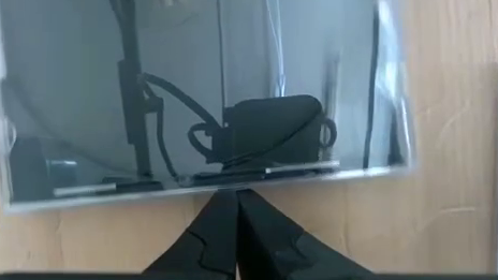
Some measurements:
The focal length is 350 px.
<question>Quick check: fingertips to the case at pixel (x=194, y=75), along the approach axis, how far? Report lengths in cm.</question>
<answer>1.2 cm</answer>
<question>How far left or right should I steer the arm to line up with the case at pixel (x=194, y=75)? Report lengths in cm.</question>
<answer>1.2 cm left</answer>
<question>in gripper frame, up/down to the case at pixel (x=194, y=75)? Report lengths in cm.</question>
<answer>4.0 cm up</answer>
